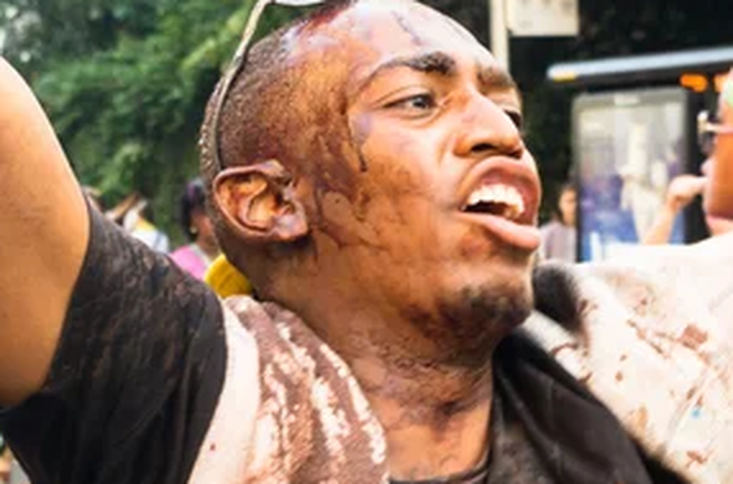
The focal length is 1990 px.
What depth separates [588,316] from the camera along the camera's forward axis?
2.06m

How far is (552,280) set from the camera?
2123 mm

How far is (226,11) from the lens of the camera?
22.0m

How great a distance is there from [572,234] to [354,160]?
1199 centimetres

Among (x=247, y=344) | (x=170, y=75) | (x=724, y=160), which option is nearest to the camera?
(x=247, y=344)

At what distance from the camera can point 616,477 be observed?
1940mm

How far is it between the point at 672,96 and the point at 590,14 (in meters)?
6.80

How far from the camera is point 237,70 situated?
2.15 metres

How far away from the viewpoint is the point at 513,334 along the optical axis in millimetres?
2100

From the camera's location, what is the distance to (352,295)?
2.03m

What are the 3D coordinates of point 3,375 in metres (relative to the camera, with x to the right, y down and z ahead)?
(-0.32, 0.12, 1.81)

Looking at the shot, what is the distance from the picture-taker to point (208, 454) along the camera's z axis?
1.83m

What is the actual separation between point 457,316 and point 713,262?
0.31 meters

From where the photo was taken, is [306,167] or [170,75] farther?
[170,75]

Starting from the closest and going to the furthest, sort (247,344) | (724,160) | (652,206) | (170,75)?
(247,344)
(724,160)
(652,206)
(170,75)

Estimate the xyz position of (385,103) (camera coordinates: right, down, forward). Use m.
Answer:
(0.02, -0.14, 2.02)

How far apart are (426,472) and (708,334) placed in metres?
0.32

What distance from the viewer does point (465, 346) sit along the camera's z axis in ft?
6.57

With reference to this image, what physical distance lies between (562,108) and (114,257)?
1642 centimetres

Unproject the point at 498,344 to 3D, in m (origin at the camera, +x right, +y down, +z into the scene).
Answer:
(0.14, 0.11, 2.08)

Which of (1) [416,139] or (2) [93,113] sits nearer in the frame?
(1) [416,139]

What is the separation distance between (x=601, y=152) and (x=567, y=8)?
390cm
